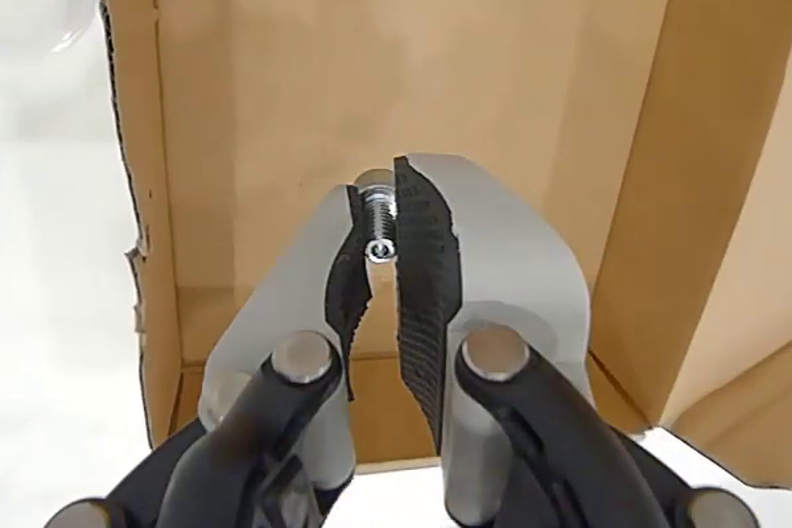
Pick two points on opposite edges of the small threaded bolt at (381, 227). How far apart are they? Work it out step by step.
Real span ≈ 1.9 cm
Edges: (372, 171), (387, 262)
Span in the image = √((387 − 372)² + (262 − 171)²) = 92 px
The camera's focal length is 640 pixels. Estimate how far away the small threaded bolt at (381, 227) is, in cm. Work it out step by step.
Distance = focal length × real span ÷ span in the image = 640 × 1.9 ÷ 92 = 13.2 cm
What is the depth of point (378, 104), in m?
0.257
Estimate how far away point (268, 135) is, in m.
0.252
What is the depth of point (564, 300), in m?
0.098
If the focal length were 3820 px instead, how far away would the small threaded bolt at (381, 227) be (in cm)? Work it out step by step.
Distance = focal length × real span ÷ span in the image = 3820 × 1.9 ÷ 92 = 78.9 cm
